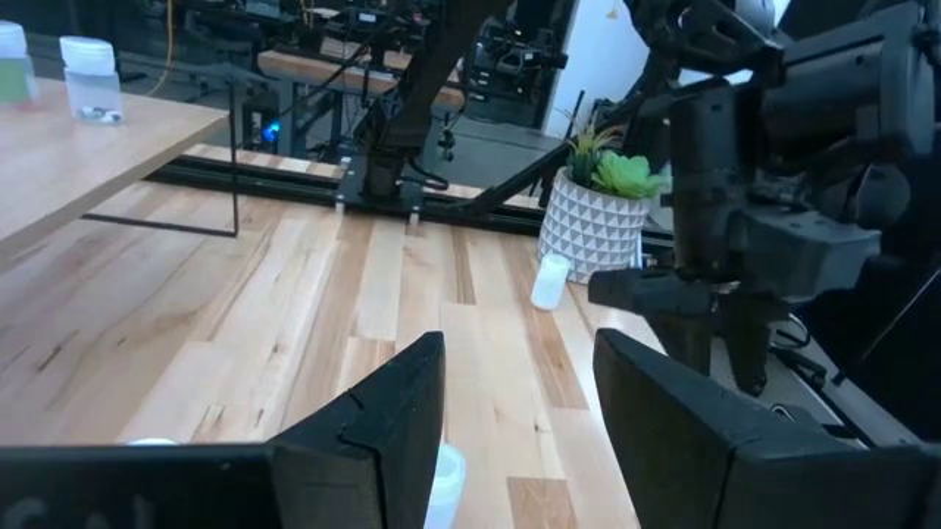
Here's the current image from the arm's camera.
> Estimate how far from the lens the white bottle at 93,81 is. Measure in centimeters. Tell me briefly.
The white bottle at 93,81 lies at roughly 38.1 cm from the camera.
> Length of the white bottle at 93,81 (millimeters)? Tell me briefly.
Judging from the image, the white bottle at 93,81 is about 64 mm long.
